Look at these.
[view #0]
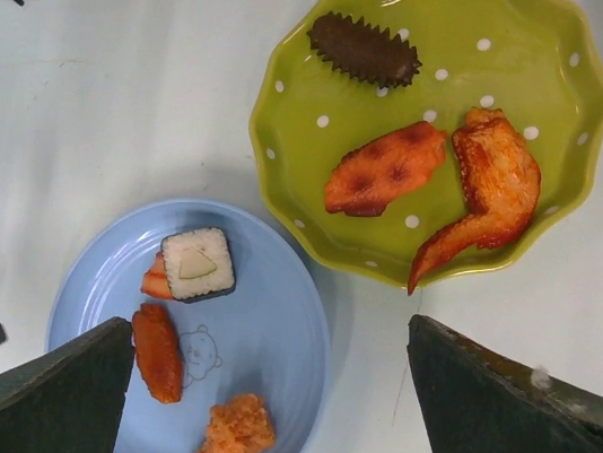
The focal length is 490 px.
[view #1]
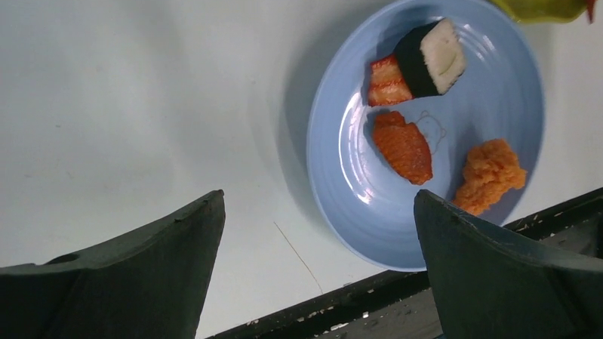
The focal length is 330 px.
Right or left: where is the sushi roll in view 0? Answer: left
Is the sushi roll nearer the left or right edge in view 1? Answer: right
